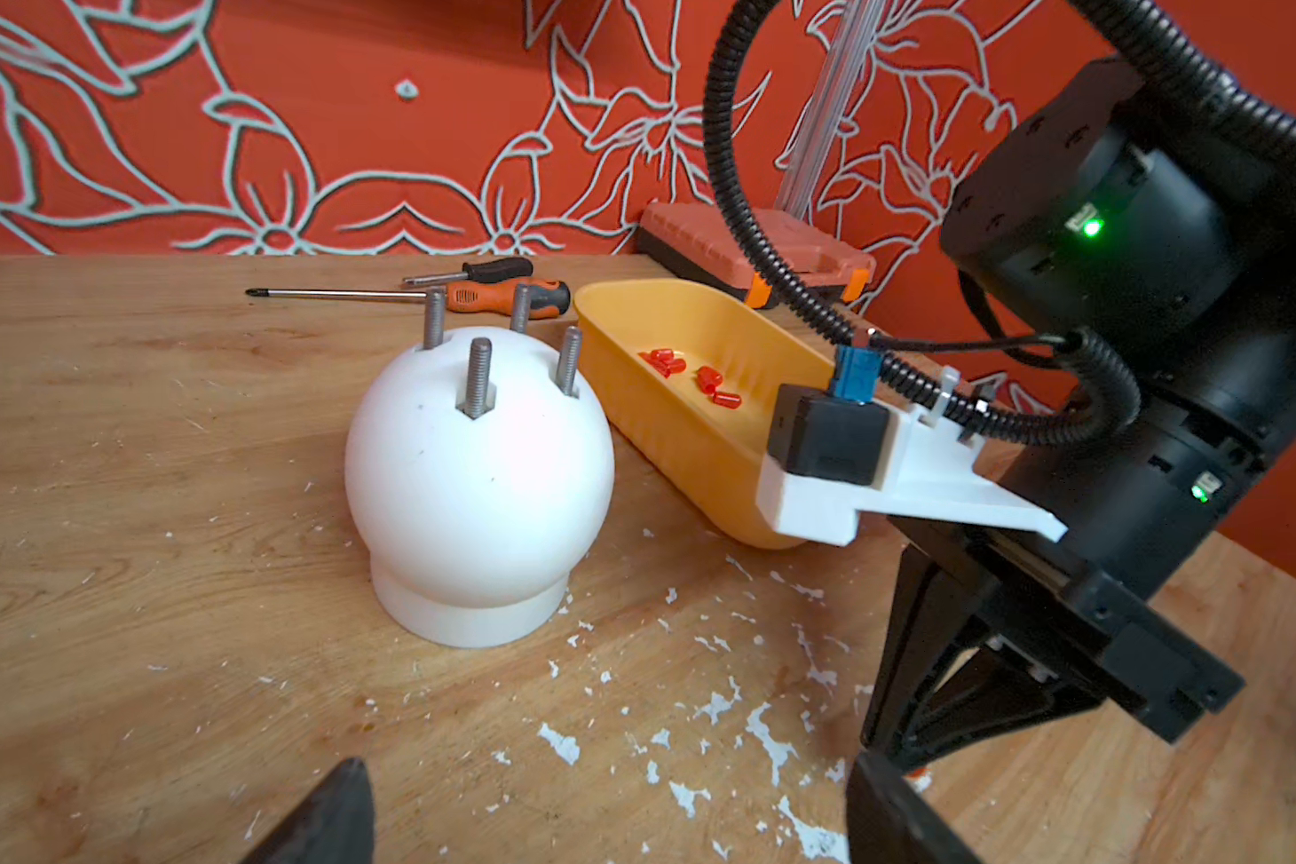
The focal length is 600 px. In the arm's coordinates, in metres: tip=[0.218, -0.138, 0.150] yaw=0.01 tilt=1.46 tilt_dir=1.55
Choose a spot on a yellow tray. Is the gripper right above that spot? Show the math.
Yellow tray: pixel (704, 443)
Spot straight below the gripper: below the image
Gap right in the image ≈ 0.079 m
Gap up in the image ≈ 0.244 m
Image right, in the arm's axes = (cos(yaw), sin(yaw)) = (cos(0.01), sin(0.01)) = (1.000, 0.010)
Image up, in the arm's axes = (-sin(yaw), cos(yaw)) = (-0.010, 1.000)
Move = gap right × image right + gap up × image up = 0.079 × (1.000, 0.010) + 0.244 × (-0.010, 1.000) = (0.077, 0.245) m
Target = tip + move = (0.218, -0.138) + (0.077, 0.245) = (0.295, 0.107) m
Length of the move = √(0.077² + 0.245²) = 0.257 m
Lined up (within 0.02 m)? 0.257 ≥ 0.02, so no
